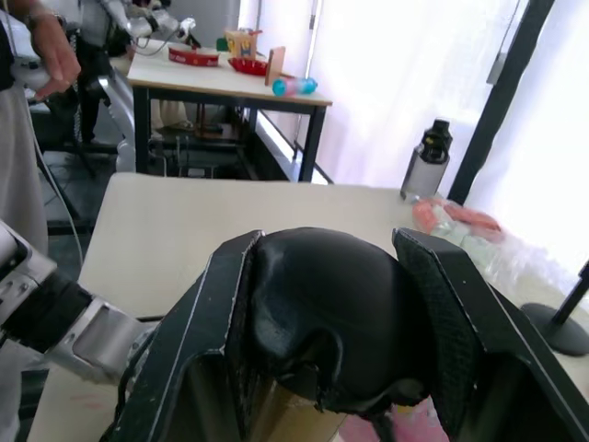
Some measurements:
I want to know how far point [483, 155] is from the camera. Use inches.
Roughly 37.6 in.

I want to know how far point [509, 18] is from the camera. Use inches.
Roughly 35.4 in.

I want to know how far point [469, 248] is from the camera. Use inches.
Roughly 24.5 in.

